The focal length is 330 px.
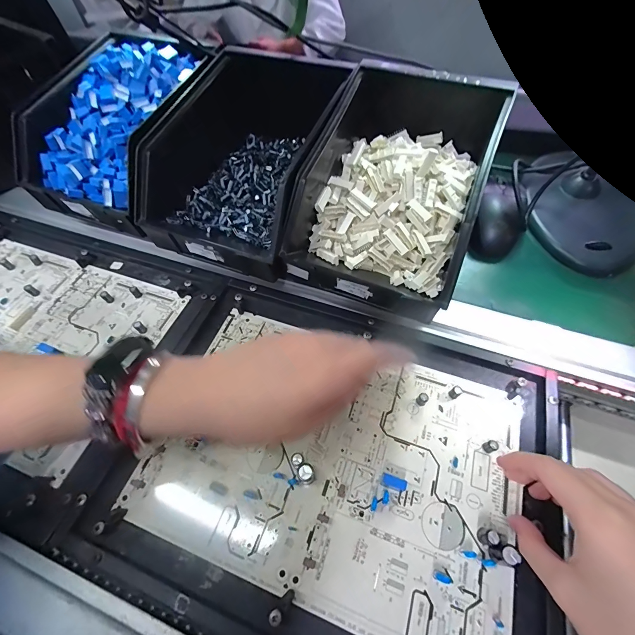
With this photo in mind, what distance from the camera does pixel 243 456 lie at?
26.7cm

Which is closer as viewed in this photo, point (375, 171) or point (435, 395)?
point (435, 395)

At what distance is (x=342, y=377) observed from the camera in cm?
18.8

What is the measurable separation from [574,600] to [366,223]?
0.955 ft

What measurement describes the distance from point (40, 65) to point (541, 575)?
70.1 cm

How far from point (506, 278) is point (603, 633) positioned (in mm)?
287

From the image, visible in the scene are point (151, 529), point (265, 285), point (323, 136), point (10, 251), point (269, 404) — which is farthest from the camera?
point (10, 251)

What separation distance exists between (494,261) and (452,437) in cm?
20.4

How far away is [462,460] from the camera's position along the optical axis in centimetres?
26.2

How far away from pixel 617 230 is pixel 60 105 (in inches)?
24.84

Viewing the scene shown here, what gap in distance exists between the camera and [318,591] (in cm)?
22.0

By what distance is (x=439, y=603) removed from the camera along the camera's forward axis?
216 mm

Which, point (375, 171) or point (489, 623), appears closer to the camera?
point (489, 623)

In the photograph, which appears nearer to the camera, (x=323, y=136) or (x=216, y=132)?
(x=323, y=136)

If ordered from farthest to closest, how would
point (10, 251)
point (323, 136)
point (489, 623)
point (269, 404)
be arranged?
1. point (10, 251)
2. point (323, 136)
3. point (489, 623)
4. point (269, 404)

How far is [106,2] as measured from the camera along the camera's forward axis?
5.961 feet

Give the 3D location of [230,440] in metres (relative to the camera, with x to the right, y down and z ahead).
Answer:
(-0.048, 0.069, 0.183)

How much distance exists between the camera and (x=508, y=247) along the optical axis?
0.36 metres

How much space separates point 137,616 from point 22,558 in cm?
9.8

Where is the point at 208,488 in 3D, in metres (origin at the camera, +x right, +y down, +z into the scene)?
(-0.086, 0.134, 0.256)

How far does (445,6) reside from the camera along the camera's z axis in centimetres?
161.2

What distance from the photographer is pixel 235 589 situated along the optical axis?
0.733 feet

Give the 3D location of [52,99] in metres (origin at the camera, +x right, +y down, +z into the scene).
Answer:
(-0.290, -0.239, 0.356)
